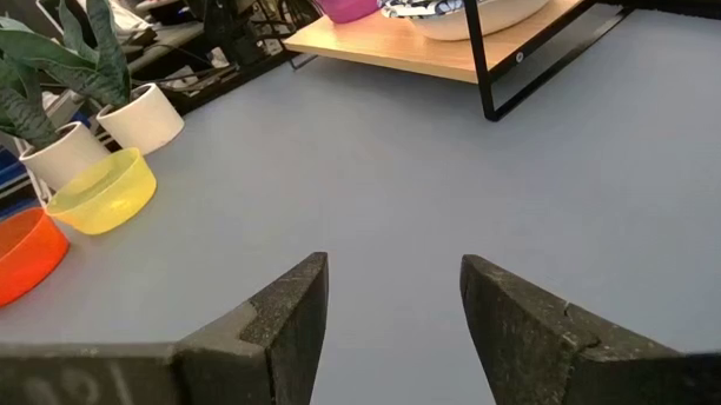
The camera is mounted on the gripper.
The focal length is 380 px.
(1) What depth would a depth sensor at the camera report for the spot at 450,336?
(A) 19.3 cm (B) 10.3 cm
Solution: A
(2) the depth at the spot at 709,141?
(A) 22.4 cm (B) 5.3 cm (C) 8.6 cm (D) 13.9 cm
Solution: A
(3) Need to know the nearer one: the spot at 521,137 or the spot at 368,120.
(A) the spot at 521,137 (B) the spot at 368,120
Solution: A
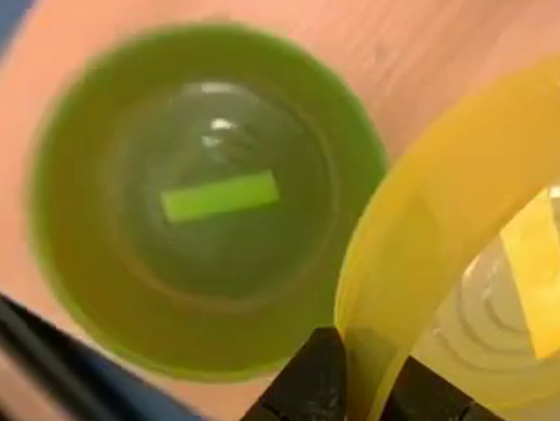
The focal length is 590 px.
(4) What depth would a depth sensor at the camera report for the spot at 203,274?
(A) 23.1 cm (B) 13.4 cm
Solution: A
(5) the depth at the spot at 37,360?
(A) 13.4 cm (B) 26.3 cm
Solution: B
(6) Need to know the nearer one: the spot at 73,340 or the spot at 231,175.
(A) the spot at 231,175 (B) the spot at 73,340
Solution: A
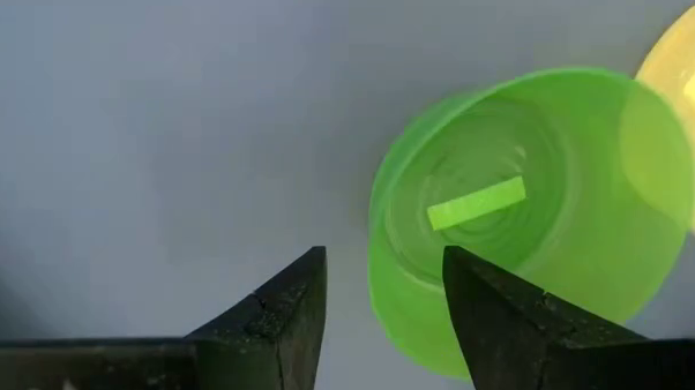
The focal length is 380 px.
(7) What depth would a depth sensor at the camera report for the spot at 335,175?
(A) 14.6 cm (B) 31.7 cm (C) 6.8 cm
Solution: A
(8) the depth at the spot at 542,92?
(A) 7.7 cm (B) 13.3 cm
Solution: B
(9) Need to know the nearer one: the spot at 155,19 or the spot at 617,53.
(A) the spot at 617,53 (B) the spot at 155,19
Solution: B
